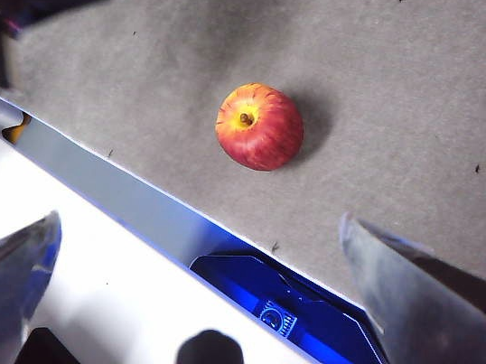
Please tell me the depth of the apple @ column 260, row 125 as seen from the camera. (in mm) approx. 319 millimeters
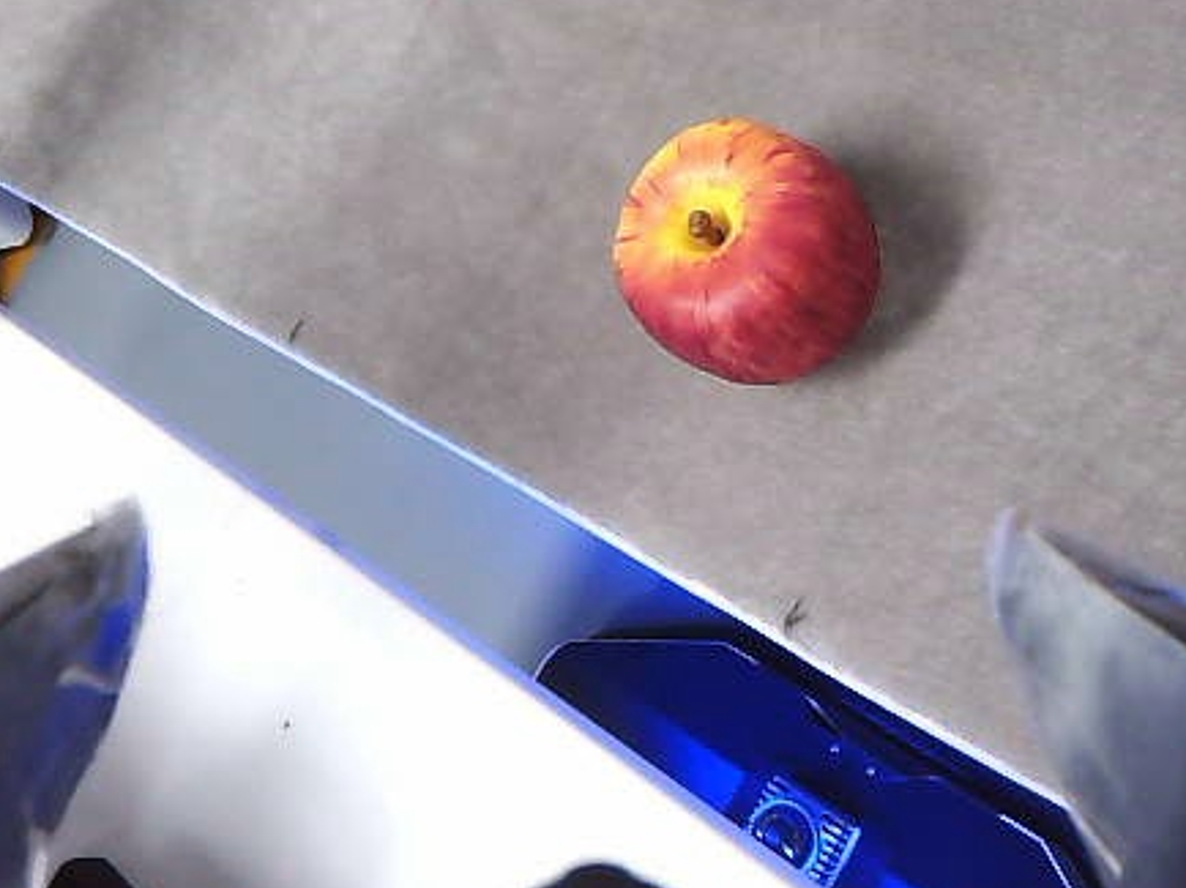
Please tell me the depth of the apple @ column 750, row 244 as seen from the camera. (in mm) approx. 320 millimeters
